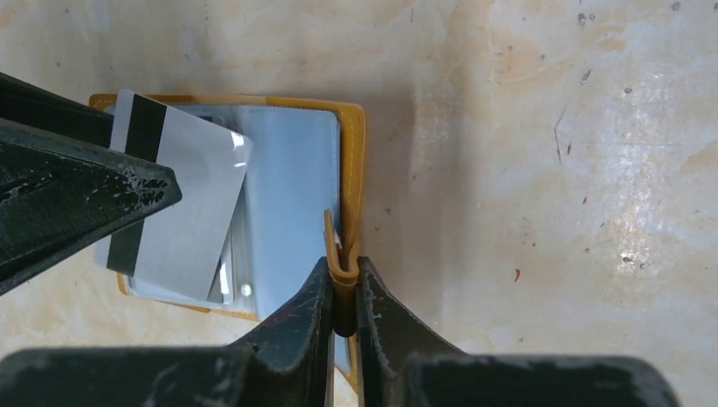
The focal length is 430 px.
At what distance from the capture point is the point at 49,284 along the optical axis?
0.25 m

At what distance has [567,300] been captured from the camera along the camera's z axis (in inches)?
6.12

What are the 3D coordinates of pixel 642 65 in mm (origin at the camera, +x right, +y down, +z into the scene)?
(88, -43, 132)

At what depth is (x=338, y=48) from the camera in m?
0.16

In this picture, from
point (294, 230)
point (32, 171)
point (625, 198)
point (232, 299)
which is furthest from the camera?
point (232, 299)

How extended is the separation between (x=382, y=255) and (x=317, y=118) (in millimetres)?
61

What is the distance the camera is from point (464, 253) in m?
0.16

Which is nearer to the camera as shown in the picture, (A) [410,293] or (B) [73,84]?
(A) [410,293]

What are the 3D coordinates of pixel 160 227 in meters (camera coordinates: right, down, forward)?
(-0.085, 0.010, 0.182)

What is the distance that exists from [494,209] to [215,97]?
0.12m

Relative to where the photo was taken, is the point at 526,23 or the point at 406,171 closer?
the point at 526,23

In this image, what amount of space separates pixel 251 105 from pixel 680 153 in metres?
0.15

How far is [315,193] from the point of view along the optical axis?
161mm

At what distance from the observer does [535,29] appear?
13.9 cm

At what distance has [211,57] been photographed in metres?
0.18

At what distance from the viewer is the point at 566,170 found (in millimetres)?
146

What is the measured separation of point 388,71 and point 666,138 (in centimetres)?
9.4

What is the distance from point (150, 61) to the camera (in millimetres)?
191

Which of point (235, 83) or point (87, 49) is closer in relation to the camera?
point (235, 83)

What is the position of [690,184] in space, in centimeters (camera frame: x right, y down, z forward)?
(10.6, -0.6, 13.5)

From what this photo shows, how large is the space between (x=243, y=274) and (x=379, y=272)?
0.201 feet

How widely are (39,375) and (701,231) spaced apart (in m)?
0.17

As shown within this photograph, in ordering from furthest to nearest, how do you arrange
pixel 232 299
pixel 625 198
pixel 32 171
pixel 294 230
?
pixel 232 299
pixel 294 230
pixel 625 198
pixel 32 171
